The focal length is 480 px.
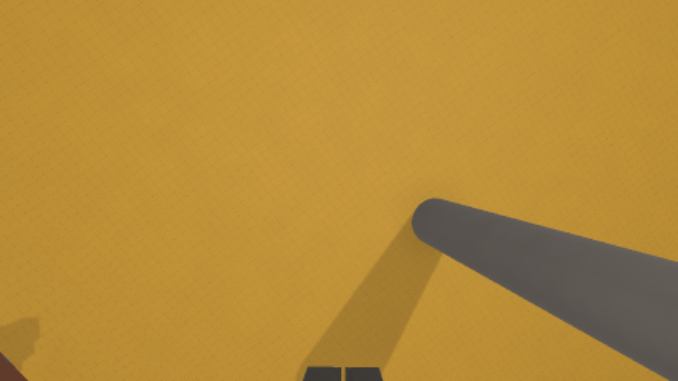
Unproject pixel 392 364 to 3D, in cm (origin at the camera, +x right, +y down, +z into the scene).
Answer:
(10.5, 34.4, 93.2)

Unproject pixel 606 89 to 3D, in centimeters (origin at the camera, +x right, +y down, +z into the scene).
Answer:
(52.7, -19.8, 95.6)

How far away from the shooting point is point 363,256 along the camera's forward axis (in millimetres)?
906

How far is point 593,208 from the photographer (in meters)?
0.973

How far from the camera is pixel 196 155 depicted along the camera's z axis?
845mm

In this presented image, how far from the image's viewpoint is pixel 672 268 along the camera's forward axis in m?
0.369

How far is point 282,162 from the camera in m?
0.869

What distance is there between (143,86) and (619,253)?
738 mm

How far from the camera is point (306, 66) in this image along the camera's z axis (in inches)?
33.96

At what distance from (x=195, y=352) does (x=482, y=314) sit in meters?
0.559

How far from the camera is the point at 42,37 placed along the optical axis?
794 millimetres

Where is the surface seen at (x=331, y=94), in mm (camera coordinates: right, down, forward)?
(-14, -171, 873)

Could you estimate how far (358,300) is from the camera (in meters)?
0.911

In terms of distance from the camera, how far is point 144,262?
0.845 m
